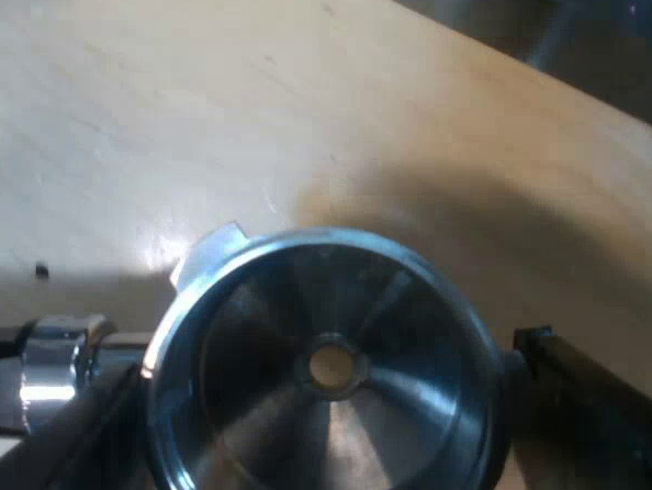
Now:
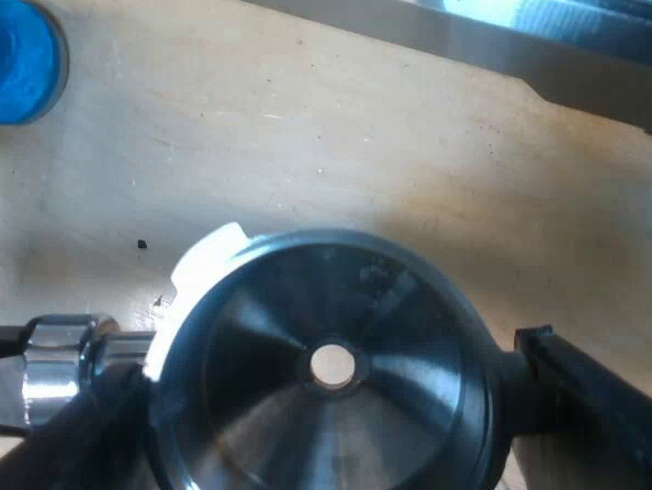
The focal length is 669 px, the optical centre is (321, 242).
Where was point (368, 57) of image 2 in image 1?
[421, 52]
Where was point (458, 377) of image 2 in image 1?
moved
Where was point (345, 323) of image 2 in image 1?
moved
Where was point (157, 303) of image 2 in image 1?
hidden
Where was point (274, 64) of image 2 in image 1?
[277, 37]
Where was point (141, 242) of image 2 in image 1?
[40, 267]
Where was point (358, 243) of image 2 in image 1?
moved
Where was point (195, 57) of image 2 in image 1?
[155, 6]
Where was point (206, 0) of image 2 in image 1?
out of view
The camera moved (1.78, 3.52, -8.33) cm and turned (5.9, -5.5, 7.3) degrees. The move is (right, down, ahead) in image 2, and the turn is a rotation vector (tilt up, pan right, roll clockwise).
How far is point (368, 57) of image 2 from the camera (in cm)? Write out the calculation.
In image 1: (421, 52)
Lens distortion: small
Corrected for the turn = (421, 52) rotated by (-5.9, 5.5, -7.3) degrees = (464, 107)
Parallax in x = 464 - 368 = 96 px
Pixels from centre = 464 - 321 = 143 px
Depth = (focal length × move right - pixels from centre × move ahead) / parallax = (669 × 1.78 - 143 × (-8.33)) / 96 = (1190.82 - (-1191.19)) / 96 = 2382.01 / 96 = 24.8 cm
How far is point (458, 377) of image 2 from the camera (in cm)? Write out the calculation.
In image 1: it moved, so can't triangulate
Depth ≈ 12.3 cm
